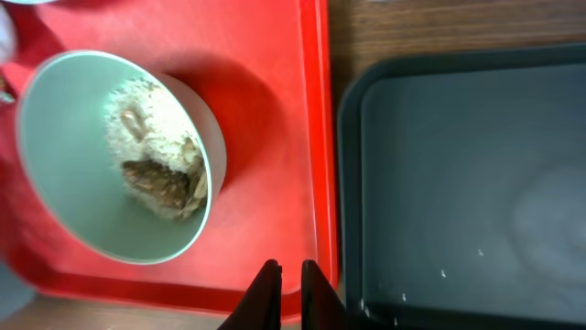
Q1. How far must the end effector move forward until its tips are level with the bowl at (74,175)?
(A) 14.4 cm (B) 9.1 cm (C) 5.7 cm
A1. B

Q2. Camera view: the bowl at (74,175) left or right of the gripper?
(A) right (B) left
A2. B

